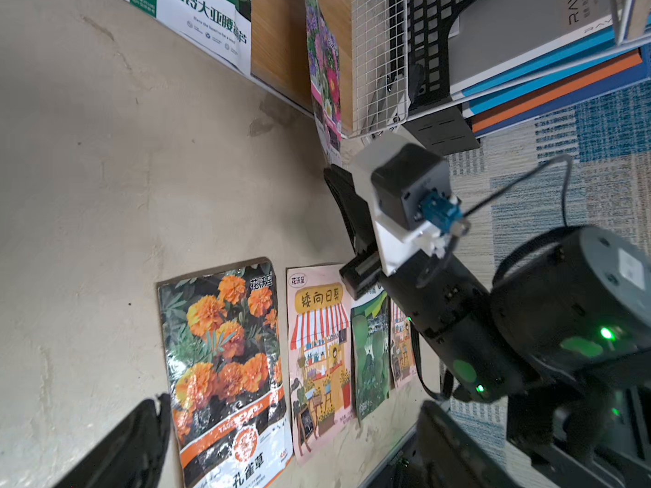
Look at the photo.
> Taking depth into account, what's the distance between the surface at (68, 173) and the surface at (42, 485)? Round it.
15 cm
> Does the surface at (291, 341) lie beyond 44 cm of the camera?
No
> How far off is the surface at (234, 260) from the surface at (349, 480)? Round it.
29 cm
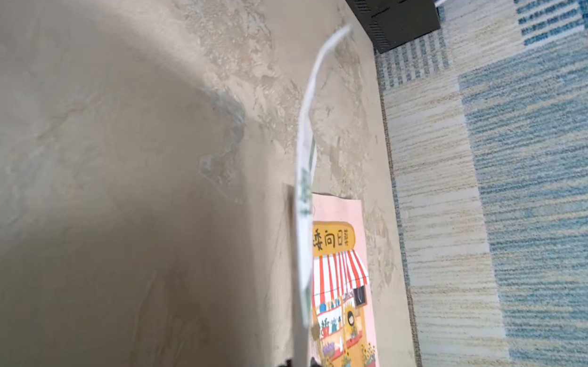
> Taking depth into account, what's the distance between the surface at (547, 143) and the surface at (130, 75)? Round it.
46 cm
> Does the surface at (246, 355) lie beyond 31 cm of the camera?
No
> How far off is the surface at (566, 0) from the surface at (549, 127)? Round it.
15 cm
